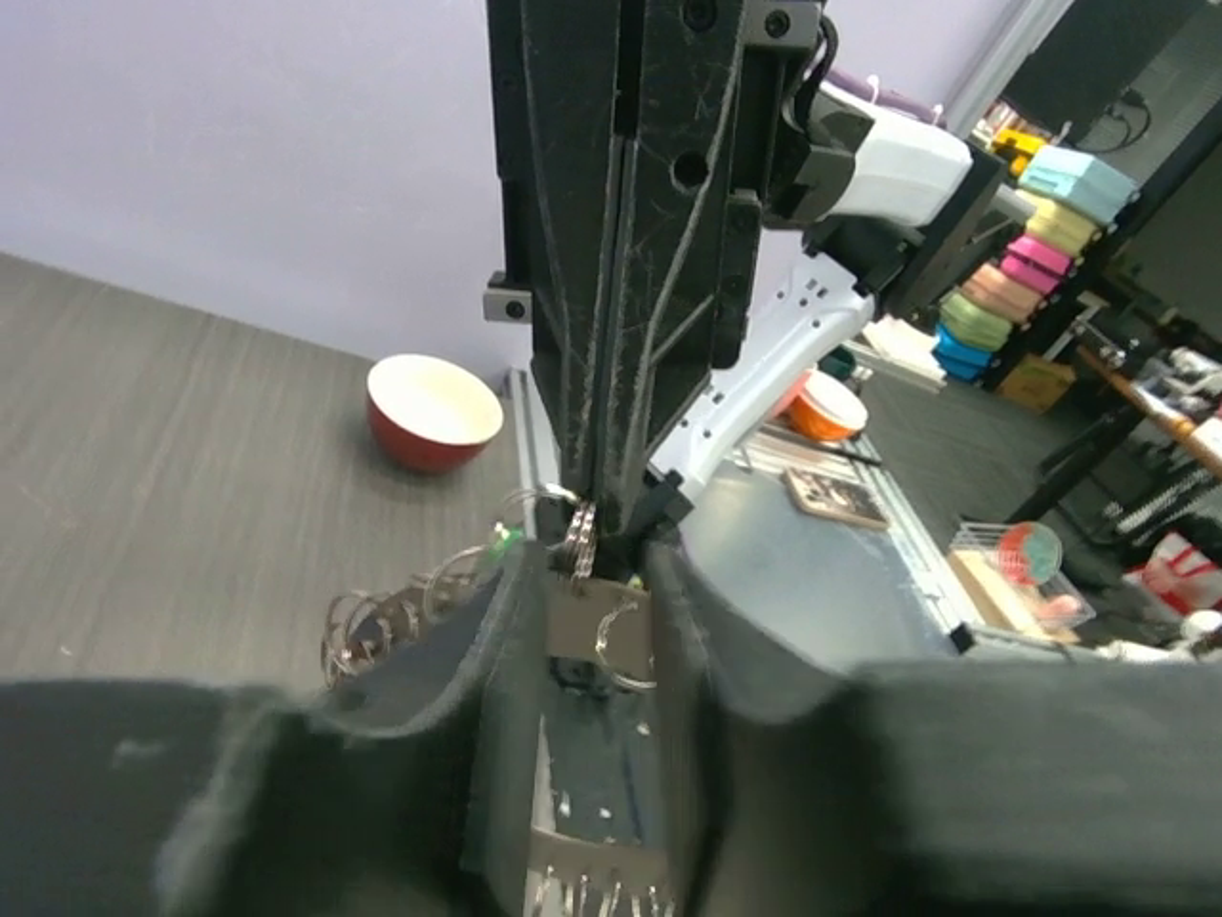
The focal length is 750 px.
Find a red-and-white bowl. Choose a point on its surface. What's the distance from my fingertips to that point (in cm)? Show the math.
Where the fingertips would meet: at (595, 554), depth ≈ 14.9 cm
Red-and-white bowl: at (434, 415), depth ≈ 67.8 cm
Forward = object depth − fingertip depth = 67.8 − 14.9 = 52.9 cm
Right of the fingertips ≈ -15.8 cm
Down from the fingertips ≈ -6.1 cm
Straight-line distance = √(forward² + right² + down²) = √(52.9² + (-15.8)² + (-6.1)²) = 55.5 cm
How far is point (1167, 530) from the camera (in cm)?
354.1
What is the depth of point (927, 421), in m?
3.89
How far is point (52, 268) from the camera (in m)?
0.64
